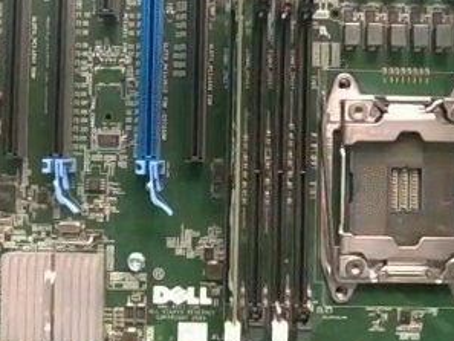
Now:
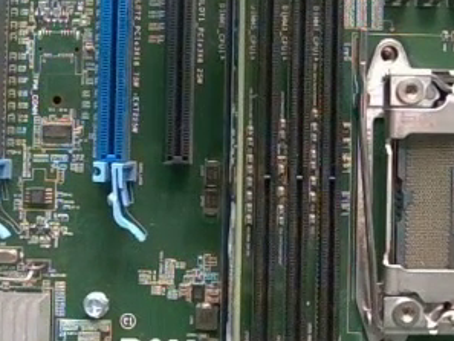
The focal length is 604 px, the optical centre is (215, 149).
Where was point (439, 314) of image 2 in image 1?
[379, 268]
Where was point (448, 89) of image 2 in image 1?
[385, 109]
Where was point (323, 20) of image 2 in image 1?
[297, 61]
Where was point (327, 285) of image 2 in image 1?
[300, 247]
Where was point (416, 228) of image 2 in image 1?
[362, 207]
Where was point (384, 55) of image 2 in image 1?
[341, 85]
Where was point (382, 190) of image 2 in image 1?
[338, 181]
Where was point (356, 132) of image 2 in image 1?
[320, 139]
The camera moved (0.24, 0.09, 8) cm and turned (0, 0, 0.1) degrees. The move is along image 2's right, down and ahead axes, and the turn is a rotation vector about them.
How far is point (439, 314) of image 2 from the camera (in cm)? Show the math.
In image 1: (379, 268)
Lens distortion: small
Corrected for the turn = (379, 268) rotated by (0, 0, -0.1) degrees = (379, 268)
Shift in x = 379 - 439 = -60 px
Pixels from centre = 379 - 215 = 164 px
Depth = (focal length × move right - pixels from centre × move ahead) / shift = (604 × 0.24 - 164 × 8) / (-60) = (144.96 - 1312) / (-60) = -1167.04 / (-60) = 19.5 cm
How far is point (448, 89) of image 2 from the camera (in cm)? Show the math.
In image 1: (385, 109)
Lens distortion: small
Corrected for the turn = (385, 109) rotated by (0, 0, -0.1) degrees = (385, 109)
Shift in x = 385 - 448 = -63 px
Pixels from centre = 385 - 215 = 170 px
Depth = (focal length × move right - pixels from centre × move ahead) / shift = (604 × 0.24 - 170 × 8) / (-63) = (144.96 - 1360) / (-63) = -1215.04 / (-63) = 19.3 cm
